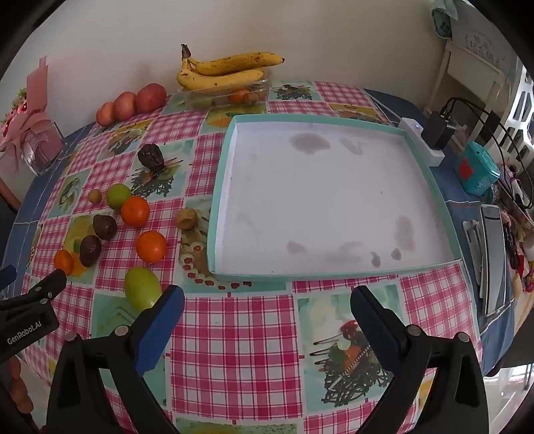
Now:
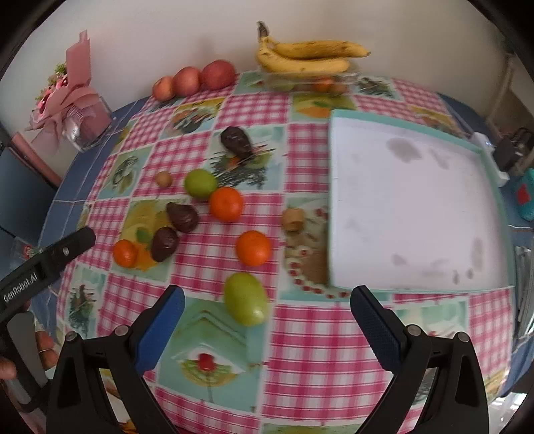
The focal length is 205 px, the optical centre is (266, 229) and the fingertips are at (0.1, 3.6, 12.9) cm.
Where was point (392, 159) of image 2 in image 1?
[294, 153]
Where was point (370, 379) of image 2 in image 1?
[278, 374]
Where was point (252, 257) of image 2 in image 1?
[147, 254]
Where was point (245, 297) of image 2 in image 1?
[137, 287]
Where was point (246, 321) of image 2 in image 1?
[140, 309]
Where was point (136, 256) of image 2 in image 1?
[72, 264]
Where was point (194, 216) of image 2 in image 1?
[112, 225]
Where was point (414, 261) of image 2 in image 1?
[315, 247]
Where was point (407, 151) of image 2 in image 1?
[313, 143]
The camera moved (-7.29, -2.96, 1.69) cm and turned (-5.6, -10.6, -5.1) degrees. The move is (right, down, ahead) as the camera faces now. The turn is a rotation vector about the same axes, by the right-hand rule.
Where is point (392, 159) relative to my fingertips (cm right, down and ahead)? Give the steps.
Same point in image 1: (294, 153)
Lens distortion: too large to triangulate
Depth by eye ≈ 22.4 cm
Right of the camera ≈ 16.8 cm
Down from the camera ≈ -9.4 cm
From the fingertips = (right, down, depth) − fingertips = (16.8, -9.4, 22.4) − (0.1, 3.6, 12.9) = (16.7, -13.0, 9.5) cm
If I closed now, would that point be between the fingertips? no
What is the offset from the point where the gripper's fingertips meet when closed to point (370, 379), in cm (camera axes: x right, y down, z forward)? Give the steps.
Same point in image 1: (278, 374)
Lens distortion: too large to triangulate
Depth by eye ≈ 13.9 cm
Right of the camera ≈ 10.1 cm
Down from the camera ≈ 14.5 cm
From the fingertips = (right, down, depth) − fingertips = (10.1, 14.5, 13.9) − (0.1, 3.6, 12.9) = (10.0, 10.9, 1.0) cm
If I closed now, would that point be between the fingertips? no
